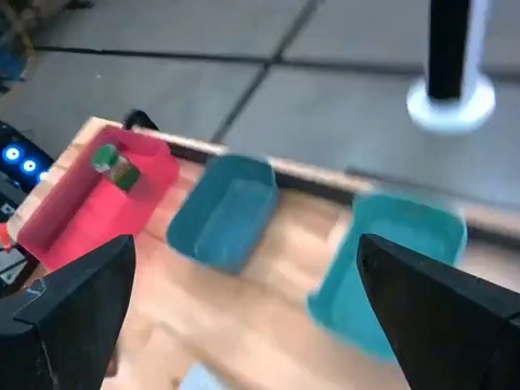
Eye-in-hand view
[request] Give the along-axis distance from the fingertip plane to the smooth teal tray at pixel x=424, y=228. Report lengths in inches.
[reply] 9.1 in
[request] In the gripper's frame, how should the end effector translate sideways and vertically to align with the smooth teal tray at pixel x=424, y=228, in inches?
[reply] right 7.8 in, down 4.1 in
